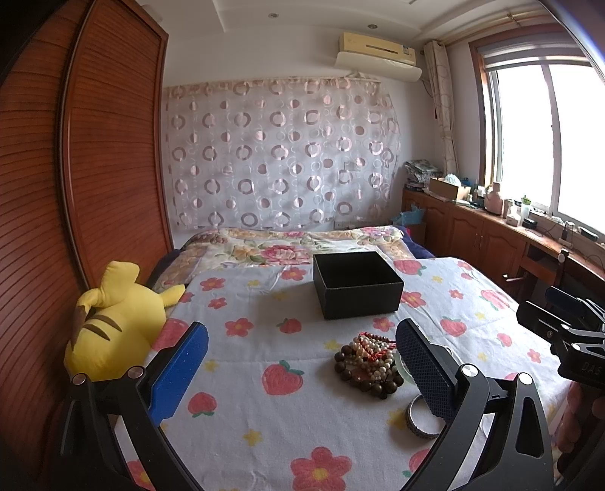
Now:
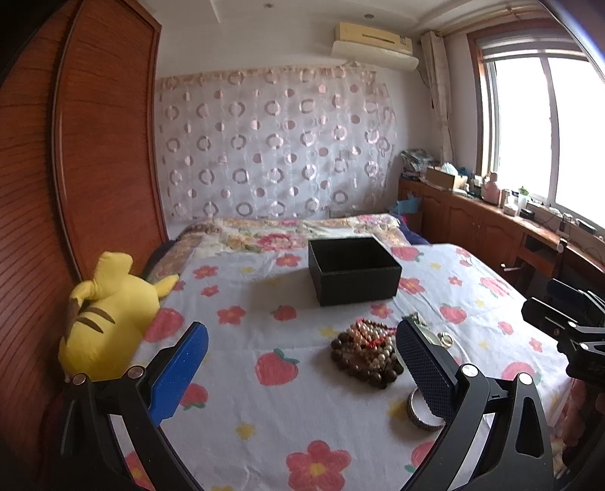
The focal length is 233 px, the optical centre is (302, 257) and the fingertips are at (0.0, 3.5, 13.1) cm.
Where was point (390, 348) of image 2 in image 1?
[391, 361]
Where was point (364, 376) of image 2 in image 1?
[366, 387]
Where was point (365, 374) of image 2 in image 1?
[367, 385]
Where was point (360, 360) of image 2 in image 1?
[362, 371]
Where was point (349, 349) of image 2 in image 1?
[351, 361]
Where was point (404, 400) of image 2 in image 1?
[404, 411]
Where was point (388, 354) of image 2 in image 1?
[389, 366]
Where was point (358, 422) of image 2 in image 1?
[359, 429]
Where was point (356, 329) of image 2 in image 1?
[358, 342]
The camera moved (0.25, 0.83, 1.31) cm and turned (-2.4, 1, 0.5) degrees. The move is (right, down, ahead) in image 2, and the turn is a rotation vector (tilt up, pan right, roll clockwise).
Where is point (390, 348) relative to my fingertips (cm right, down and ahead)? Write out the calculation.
In image 1: (391, 361)
Lens distortion: too large to triangulate
Estimated depth ≈ 23.4 cm
Right of the camera ≈ 9.9 cm
Down from the camera ≈ 10.3 cm
From the fingertips = (right, down, depth) − fingertips = (9.9, 10.3, 23.4) − (0.0, 3.5, 13.1) = (9.9, 6.8, 10.3) cm
Would closing now pinch that exact spot? no
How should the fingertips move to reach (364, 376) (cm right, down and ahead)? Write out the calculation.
In image 1: (366, 387)
Lens distortion: too large to triangulate
Estimated depth ≈ 22.2 cm
Right of the camera ≈ 6.8 cm
Down from the camera ≈ 13.0 cm
From the fingertips = (right, down, depth) − fingertips = (6.8, 13.0, 22.2) − (0.0, 3.5, 13.1) = (6.8, 9.5, 9.1) cm
Would closing now pinch that exact spot? no
